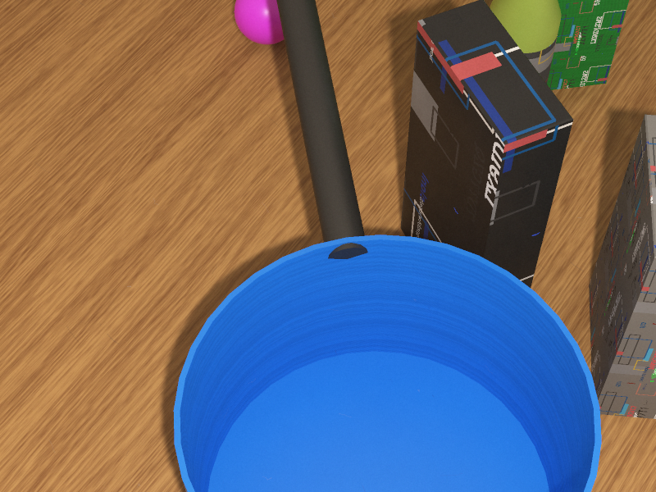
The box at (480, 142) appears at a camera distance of 59.5 cm.
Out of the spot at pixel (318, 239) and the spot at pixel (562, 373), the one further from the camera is the spot at pixel (318, 239).
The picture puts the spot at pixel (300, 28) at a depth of 67.4 cm.
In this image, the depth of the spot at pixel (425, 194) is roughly 70.0 cm.
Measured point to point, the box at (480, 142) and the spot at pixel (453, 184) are 5.9 cm apart.
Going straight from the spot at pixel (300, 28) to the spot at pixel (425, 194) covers 11.9 cm.
